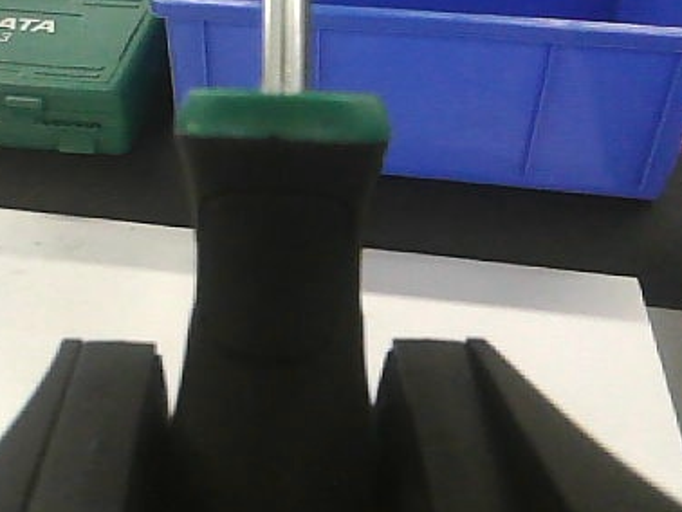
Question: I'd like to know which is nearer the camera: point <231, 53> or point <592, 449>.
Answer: point <592, 449>

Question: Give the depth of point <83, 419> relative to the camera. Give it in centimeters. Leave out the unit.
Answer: 9.4

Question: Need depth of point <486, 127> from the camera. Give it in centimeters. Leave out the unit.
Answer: 78.8

